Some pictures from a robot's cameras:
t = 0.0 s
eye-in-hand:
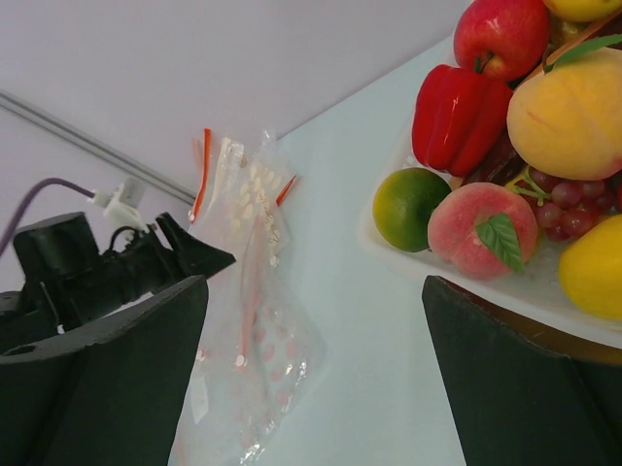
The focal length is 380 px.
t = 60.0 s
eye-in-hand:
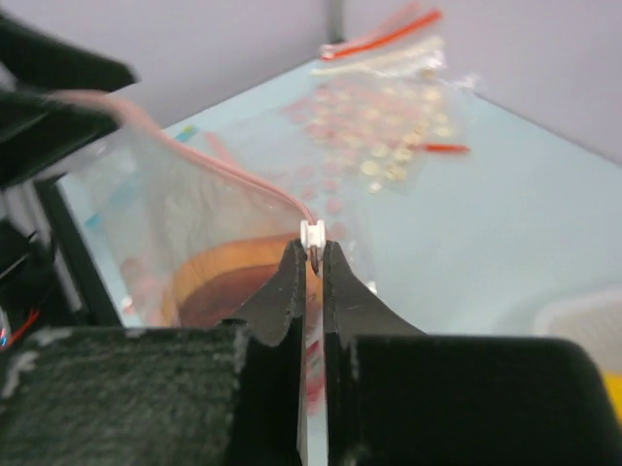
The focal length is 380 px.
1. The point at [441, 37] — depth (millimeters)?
670
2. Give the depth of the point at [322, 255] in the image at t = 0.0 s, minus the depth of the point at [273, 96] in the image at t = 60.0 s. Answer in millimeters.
-213
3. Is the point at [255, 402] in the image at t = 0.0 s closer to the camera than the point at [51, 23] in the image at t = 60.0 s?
yes
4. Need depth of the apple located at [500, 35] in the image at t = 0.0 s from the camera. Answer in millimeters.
314
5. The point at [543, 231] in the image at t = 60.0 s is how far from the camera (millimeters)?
479
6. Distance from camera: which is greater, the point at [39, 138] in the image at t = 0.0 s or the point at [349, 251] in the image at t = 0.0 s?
point at [39, 138] in the image at t = 0.0 s
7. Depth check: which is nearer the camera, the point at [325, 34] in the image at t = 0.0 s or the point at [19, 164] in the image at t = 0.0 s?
point at [325, 34] in the image at t = 0.0 s
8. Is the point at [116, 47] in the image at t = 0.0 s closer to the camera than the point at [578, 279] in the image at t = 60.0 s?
no
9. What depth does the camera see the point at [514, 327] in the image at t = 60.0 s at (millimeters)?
410
